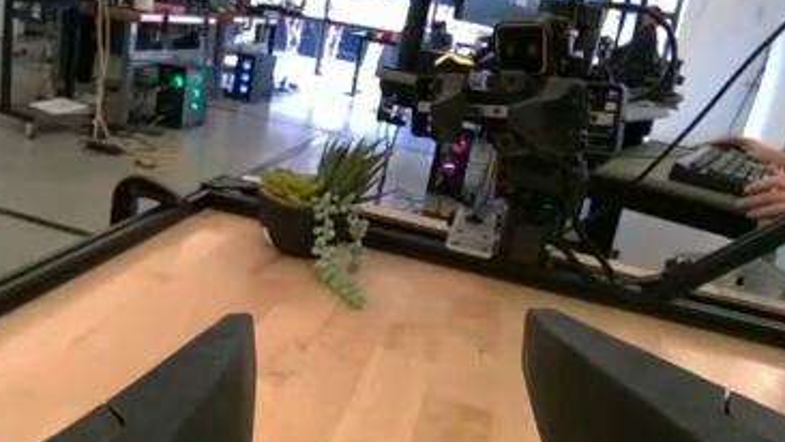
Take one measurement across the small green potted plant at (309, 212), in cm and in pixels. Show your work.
Real size ≈ 10.5 cm
Endpoints: (261, 204), (364, 223)
Size in pixels = √((364 - 261)² + (223 - 204)²) = 105 px
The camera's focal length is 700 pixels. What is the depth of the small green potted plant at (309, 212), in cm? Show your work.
Distance from the camera = focal length × real size / size in pixels = 700 × 10.5 / 105 = 70.0 cm
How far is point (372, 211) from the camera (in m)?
0.875
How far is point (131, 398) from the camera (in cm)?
7.6
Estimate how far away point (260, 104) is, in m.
5.762
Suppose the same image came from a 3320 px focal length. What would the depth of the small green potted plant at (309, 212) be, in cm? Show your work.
Distance from the camera = focal length × real size / size in pixels = 3320 × 10.5 / 105 = 332.0 cm
